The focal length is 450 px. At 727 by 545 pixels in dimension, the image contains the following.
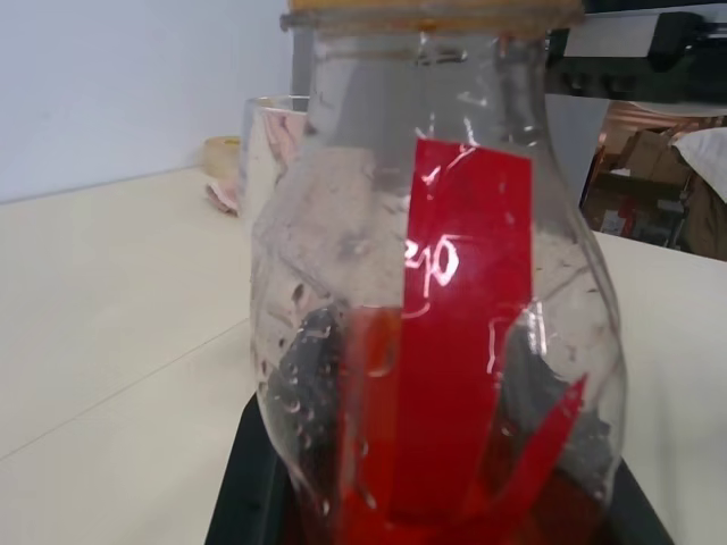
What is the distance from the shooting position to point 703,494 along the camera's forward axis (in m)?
0.241

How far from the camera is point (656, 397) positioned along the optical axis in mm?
302

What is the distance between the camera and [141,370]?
29.0 centimetres

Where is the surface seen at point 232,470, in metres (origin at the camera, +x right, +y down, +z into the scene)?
(-0.018, 0.028, 0.063)

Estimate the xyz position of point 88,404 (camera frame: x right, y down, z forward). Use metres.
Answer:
(-0.160, 0.076, 0.260)

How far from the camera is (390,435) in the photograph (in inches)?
2.47

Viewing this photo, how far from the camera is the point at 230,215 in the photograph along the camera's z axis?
54.4 cm

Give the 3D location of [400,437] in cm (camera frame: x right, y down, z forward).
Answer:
(0.5, 2.3, 6.2)

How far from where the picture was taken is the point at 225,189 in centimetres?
58.4

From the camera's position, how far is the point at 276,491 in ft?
0.203

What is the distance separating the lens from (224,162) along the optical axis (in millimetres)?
680

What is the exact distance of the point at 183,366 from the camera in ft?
0.976
